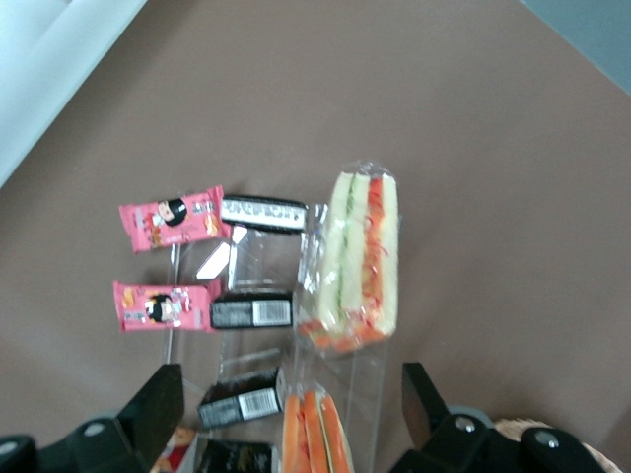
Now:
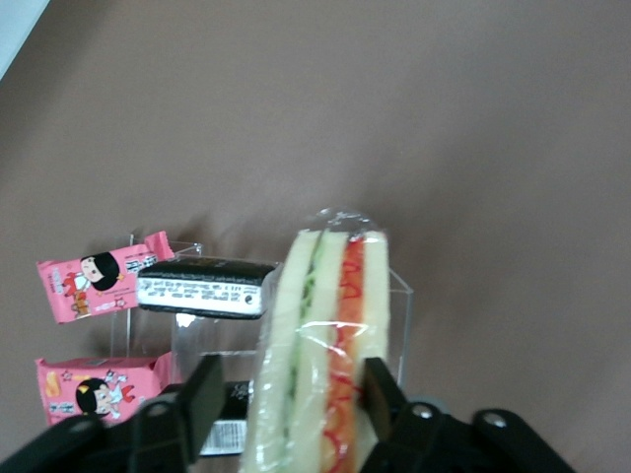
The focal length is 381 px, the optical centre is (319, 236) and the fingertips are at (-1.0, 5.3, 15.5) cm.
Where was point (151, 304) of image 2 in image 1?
[230, 220]
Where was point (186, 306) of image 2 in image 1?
[254, 222]
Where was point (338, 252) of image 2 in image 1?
[366, 185]
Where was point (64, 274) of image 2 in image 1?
[145, 213]
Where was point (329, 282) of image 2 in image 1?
[362, 199]
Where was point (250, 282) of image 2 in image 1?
[297, 205]
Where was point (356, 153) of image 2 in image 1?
[360, 139]
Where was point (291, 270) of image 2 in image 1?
[338, 191]
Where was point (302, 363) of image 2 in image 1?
[349, 235]
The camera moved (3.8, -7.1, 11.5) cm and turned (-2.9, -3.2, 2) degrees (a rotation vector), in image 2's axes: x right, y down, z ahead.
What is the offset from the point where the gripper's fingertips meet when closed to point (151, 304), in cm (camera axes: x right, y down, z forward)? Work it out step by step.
Same point in image 1: (230, 220)
Lens distortion: small
With the camera's turn undone = (230, 220) rotated by (2.9, 3.2, -2) degrees = (251, 204)
Parallax in x = 251 - 151 = 100 px
Pixels from centre = 251 - 319 = -68 px
Depth = (focal length * move right - pixels from centre * move ahead) / parallax = (381 * 3.8 - (-68) * 11.5) / 100 = (1447.8 - (-782)) / 100 = 2229.8 / 100 = 22.3 cm
Right of the camera = (x - centre x) * depth / focal length = (151 - 319) * 22.3 / 381 = -9.8 cm
Down from the camera = (y - centre y) * depth / focal length = (304 - 236) * 22.3 / 381 = 4.0 cm
From the fingertips = (right, down, depth) - fingertips = (-9.8, 4.0, 22.3) - (-1.0, 5.3, 15.5) = (-8.8, -1.3, 6.8) cm
Between the fingers? no
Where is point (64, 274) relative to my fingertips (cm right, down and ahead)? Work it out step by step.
Same point in image 1: (145, 213)
Lens distortion: small
With the camera's turn undone = (145, 213) rotated by (2.9, 3.2, -2) degrees = (168, 200)
Parallax in x = 168 - 64 = 104 px
Pixels from centre = 168 - 319 = -151 px
Depth = (focal length * move right - pixels from centre * move ahead) / parallax = (381 * 3.8 - (-151) * 11.5) / 104 = (1447.8 - (-1736.5)) / 104 = 3184.3 / 104 = 30.6 cm
Right of the camera ≈ -20.7 cm
Down from the camera ≈ 3.1 cm
From the fingertips = (right, down, depth) - fingertips = (-20.7, 3.1, 30.6) - (-1.0, 5.3, 15.5) = (-19.7, -2.2, 15.1) cm
Between the fingers? no
